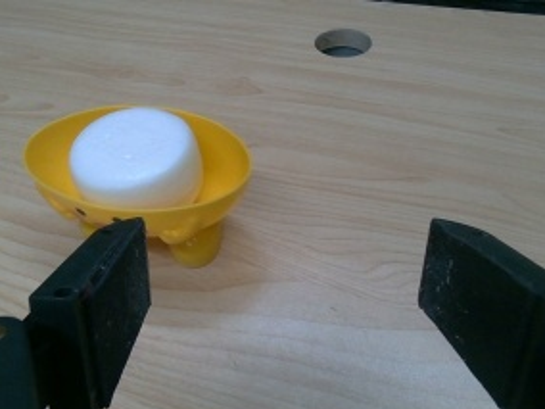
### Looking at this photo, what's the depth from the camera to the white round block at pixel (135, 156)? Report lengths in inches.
It's 7.9 in away.

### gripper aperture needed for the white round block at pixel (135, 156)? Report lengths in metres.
Around 0.064 m, I'd say.

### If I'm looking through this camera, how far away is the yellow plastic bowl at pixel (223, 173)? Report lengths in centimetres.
22.3 cm from the camera.

